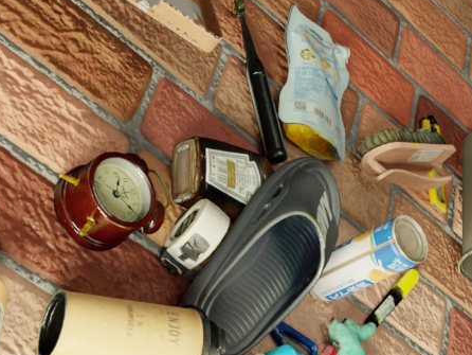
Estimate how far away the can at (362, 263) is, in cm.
102.7
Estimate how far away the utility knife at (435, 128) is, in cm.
130.8
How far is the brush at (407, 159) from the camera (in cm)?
121.8
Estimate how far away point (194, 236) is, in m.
0.91
